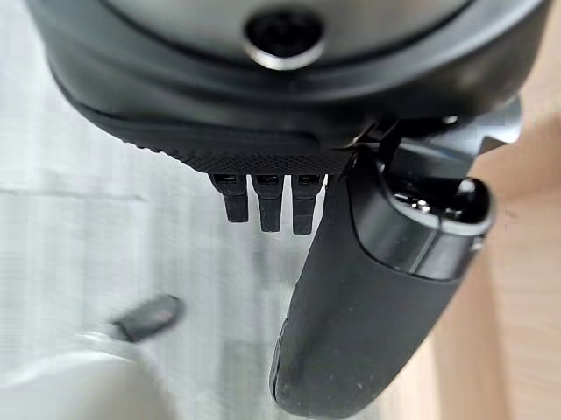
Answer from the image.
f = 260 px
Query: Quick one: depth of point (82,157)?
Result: 54.0 cm
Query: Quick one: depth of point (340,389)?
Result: 8.7 cm
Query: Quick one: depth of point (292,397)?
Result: 9.6 cm
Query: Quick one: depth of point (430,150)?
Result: 5.6 cm
